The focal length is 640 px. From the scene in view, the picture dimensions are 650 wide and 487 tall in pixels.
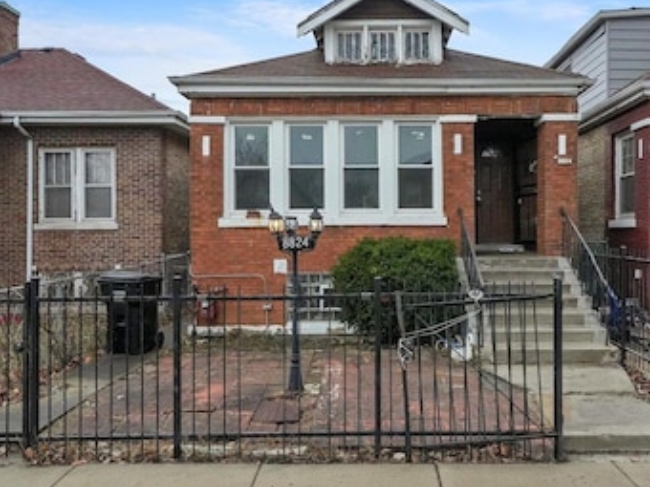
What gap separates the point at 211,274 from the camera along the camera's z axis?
466 inches

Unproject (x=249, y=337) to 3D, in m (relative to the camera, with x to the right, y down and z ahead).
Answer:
(-1.26, 1.59, 11.21)

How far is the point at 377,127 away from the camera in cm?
1163

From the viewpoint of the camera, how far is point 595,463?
17.3 feet

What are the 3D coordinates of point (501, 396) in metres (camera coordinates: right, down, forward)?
(1.97, 1.69, 7.02)

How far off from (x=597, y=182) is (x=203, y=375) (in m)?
10.1

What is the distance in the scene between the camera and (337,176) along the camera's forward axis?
462 inches

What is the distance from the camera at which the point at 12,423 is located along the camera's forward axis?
655cm

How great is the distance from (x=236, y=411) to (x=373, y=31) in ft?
27.4

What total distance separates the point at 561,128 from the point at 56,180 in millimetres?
10823

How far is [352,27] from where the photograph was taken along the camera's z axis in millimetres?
12381

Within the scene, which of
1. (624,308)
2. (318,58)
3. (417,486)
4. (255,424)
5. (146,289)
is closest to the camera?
(417,486)

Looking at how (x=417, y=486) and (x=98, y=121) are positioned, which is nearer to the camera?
(x=417, y=486)

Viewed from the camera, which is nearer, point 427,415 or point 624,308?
point 427,415

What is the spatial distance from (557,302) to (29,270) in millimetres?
12690

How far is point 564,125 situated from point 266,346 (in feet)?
21.3

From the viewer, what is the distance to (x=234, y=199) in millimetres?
11875

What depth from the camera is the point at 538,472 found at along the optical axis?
5081 millimetres

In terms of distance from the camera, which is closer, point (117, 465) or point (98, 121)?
point (117, 465)

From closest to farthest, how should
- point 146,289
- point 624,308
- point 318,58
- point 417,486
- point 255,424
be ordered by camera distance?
point 417,486
point 255,424
point 624,308
point 146,289
point 318,58

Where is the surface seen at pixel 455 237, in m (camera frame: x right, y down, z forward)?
(2.38, -0.11, 11.45)

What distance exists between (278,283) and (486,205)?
5.08 m

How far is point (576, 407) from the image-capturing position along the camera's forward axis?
254 inches
